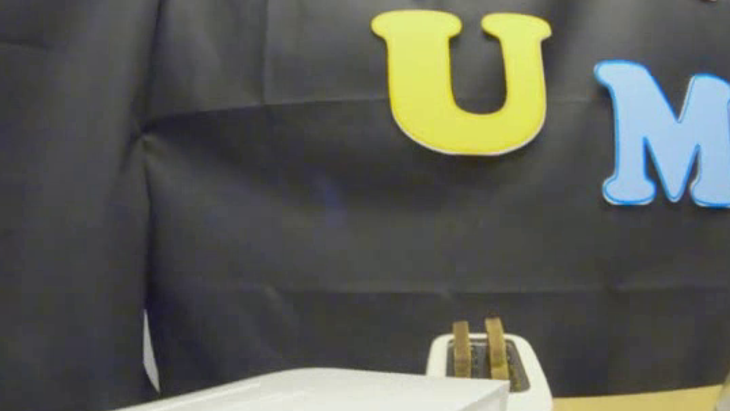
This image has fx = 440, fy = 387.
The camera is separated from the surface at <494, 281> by 31 inches.
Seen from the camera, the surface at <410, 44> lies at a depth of 32 inches.
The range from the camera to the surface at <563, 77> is 30 inches.
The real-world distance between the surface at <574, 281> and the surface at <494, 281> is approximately 6 inches.
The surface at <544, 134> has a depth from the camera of 30 inches.
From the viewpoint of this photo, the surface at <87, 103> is 31 inches away.
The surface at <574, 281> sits 29 inches from the camera.
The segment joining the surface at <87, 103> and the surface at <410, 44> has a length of 28 inches.
